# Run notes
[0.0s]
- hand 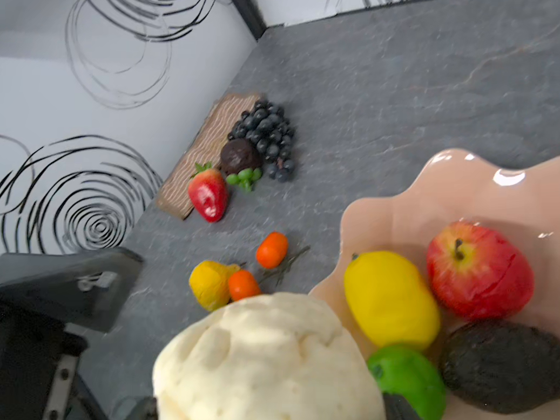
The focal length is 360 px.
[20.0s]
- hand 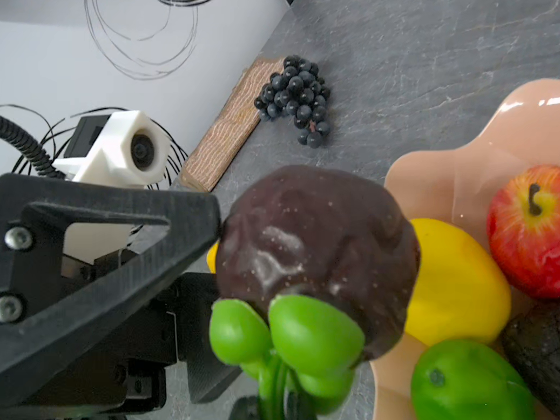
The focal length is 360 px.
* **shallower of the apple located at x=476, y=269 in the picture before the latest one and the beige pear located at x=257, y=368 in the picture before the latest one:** The beige pear.
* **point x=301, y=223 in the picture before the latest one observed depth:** 18.1 inches.
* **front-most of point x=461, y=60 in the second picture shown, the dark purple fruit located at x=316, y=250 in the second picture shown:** The dark purple fruit located at x=316, y=250 in the second picture shown.
